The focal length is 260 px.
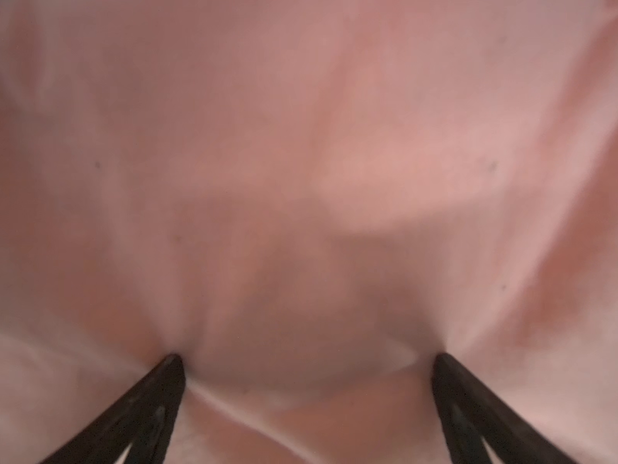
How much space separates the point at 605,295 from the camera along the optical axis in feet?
0.28

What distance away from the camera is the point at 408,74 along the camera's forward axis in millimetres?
74

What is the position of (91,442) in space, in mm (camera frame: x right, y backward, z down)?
(-50, -62, 46)

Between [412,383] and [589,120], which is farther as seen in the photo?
[412,383]

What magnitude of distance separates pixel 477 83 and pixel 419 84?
16 millimetres

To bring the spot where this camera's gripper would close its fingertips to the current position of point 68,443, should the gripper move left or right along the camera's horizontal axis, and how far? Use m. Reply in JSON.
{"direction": "left", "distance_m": 0.055}

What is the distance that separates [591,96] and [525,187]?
26 mm

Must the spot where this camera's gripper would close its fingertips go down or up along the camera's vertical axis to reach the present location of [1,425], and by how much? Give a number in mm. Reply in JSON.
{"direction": "down", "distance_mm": 18}

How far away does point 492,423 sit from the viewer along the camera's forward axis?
6.8cm

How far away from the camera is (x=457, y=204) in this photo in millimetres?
82

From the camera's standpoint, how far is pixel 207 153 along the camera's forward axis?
8.3cm

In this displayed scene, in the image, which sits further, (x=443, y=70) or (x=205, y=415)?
(x=205, y=415)

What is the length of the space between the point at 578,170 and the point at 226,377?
0.13m

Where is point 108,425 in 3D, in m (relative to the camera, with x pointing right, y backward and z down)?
(-0.050, -0.066, 0.045)

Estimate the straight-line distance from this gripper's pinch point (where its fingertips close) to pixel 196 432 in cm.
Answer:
4.6

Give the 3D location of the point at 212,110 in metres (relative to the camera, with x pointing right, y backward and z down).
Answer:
(-0.030, -0.080, -0.035)

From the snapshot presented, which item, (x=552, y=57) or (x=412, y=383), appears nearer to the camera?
(x=552, y=57)

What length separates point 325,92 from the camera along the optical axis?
0.08 m

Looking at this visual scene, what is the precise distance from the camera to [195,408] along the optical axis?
0.320 ft

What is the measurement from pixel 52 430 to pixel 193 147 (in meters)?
0.11

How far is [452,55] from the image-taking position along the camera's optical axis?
72 millimetres

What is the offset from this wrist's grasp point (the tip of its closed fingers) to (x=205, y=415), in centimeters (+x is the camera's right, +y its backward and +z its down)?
(-3.7, -0.3, 1.5)

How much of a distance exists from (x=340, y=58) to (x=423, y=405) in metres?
0.12

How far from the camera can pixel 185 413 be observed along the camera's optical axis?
0.10 meters

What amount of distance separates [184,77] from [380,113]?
0.06 meters
